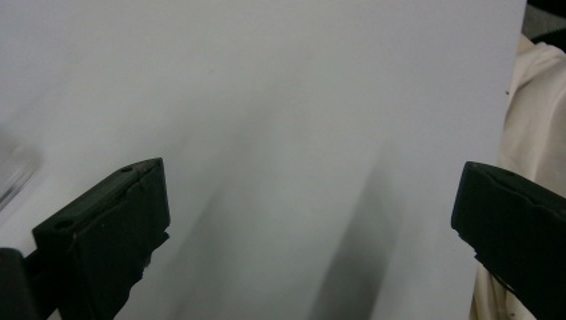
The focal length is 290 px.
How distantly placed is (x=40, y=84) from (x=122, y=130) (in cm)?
4.2

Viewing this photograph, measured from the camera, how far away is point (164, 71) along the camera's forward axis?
13.9 centimetres

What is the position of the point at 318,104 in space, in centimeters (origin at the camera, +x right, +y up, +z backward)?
(1.8, 2.8, -14.6)

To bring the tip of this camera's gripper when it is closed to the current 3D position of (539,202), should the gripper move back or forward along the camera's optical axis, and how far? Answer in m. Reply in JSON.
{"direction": "back", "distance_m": 0.049}

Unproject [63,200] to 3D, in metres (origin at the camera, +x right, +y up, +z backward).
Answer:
(-0.083, -0.015, -0.109)

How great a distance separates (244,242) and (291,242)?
0.019 metres

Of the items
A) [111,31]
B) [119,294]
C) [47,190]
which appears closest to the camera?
[119,294]

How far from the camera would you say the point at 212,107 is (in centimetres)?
13.6

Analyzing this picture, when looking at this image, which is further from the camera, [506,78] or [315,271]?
[506,78]

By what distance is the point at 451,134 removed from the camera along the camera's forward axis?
0.153 metres

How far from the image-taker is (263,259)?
0.113 metres

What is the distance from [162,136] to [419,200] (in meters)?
0.120

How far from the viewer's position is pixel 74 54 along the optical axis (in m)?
0.135

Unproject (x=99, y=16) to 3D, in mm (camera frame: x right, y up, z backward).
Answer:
(-93, 73, -146)

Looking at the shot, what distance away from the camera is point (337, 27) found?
0.170 m

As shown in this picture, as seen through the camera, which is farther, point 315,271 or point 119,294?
point 315,271

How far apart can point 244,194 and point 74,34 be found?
0.115 m

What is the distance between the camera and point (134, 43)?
0.143 metres

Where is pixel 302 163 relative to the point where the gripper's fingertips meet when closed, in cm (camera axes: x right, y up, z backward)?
(-0.1, 0.6, -1.9)

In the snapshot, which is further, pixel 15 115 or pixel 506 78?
pixel 506 78

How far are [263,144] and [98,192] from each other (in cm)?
7.5

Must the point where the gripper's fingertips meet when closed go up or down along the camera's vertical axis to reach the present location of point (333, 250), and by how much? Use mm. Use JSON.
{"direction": "down", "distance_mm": 30}

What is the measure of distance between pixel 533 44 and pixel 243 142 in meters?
0.315

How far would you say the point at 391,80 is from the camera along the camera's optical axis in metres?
0.161

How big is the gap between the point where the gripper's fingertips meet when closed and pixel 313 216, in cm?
1.9

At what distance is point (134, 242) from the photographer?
0.231 feet

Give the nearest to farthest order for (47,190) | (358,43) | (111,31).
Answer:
(47,190)
(111,31)
(358,43)
